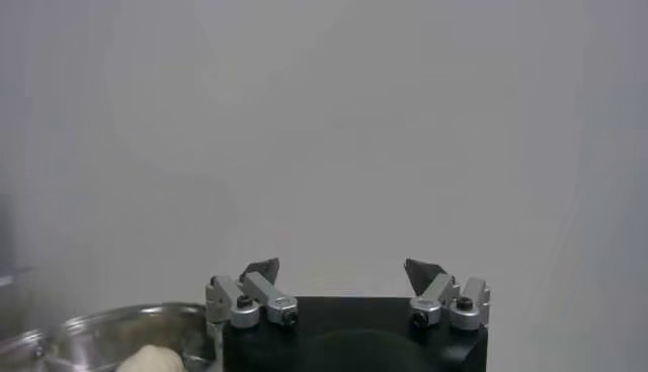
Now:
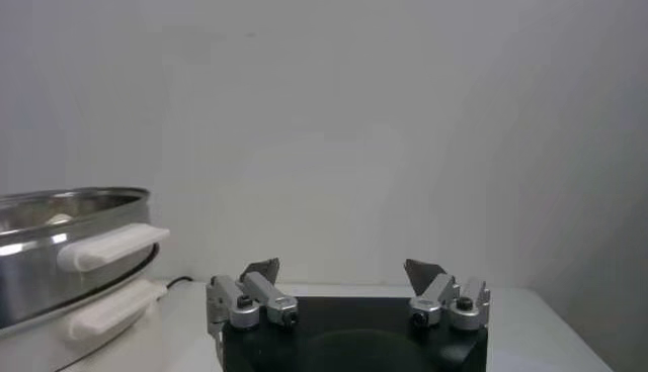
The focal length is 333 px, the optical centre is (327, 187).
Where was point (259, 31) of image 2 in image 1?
[353, 125]
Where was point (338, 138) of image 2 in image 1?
[446, 244]
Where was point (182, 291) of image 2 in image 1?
out of view
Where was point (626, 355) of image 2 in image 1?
out of view
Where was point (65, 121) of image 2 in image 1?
[168, 213]
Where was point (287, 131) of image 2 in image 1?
[384, 233]
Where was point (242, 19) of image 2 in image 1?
[335, 113]
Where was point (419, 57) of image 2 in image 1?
[552, 148]
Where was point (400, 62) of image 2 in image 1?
[525, 154]
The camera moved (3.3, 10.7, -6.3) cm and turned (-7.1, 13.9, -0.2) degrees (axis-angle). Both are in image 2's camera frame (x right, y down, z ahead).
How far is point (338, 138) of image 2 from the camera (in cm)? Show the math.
Match in image 1: (446, 244)
Lens distortion: small
With the camera's turn undone = (446, 244) rotated by (7.1, -13.9, 0.2) degrees = (359, 200)
Shift in y = 200 - 138 = 62 px
Pixels from centre = 200 - 187 = 13 px
Depth = (focal length * move down - pixels from centre * move ahead) / shift = (333 * 10.7 - 13 * (-6.3)) / 62 = (3563.1 - (-81.9)) / 62 = 3645 / 62 = 58.8 cm
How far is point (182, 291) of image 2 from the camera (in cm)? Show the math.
Match in image 1: out of view, so can't triangulate
Estimated depth: about 62.4 cm
